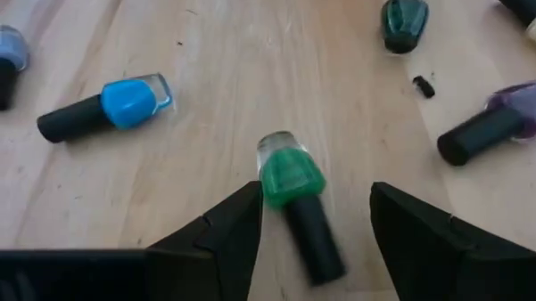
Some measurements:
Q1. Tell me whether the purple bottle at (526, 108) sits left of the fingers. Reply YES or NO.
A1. NO

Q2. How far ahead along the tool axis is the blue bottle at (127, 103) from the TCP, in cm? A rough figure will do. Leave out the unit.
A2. 4

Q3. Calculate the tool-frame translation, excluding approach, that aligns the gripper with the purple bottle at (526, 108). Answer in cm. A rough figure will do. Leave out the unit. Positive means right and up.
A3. 9, 3

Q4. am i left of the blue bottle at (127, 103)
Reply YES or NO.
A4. NO

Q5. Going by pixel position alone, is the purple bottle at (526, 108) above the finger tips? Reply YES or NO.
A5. YES

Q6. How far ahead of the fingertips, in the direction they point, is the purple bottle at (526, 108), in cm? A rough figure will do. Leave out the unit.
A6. 2

